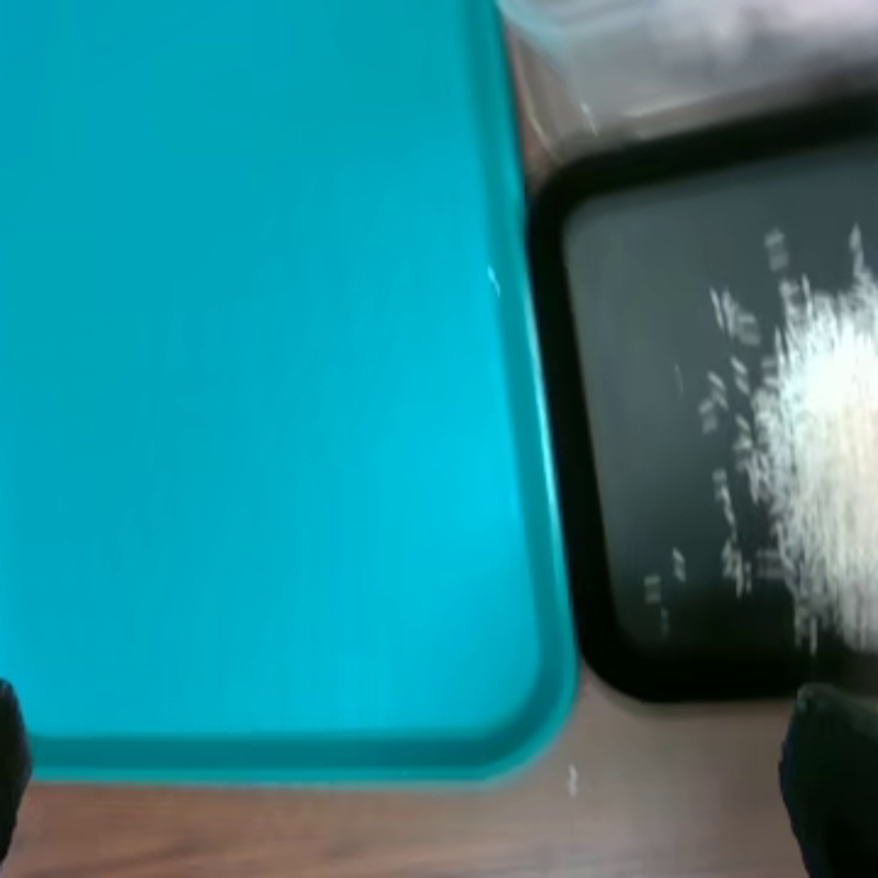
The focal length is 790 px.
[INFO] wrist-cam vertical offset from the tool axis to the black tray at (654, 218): 2.4cm up
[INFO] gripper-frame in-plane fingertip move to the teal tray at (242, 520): 7.0cm to the left; 10.4cm down
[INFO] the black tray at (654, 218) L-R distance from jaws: 9.1cm to the right
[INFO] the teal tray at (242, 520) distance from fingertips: 25.7cm
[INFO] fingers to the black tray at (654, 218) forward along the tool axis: 22.3cm
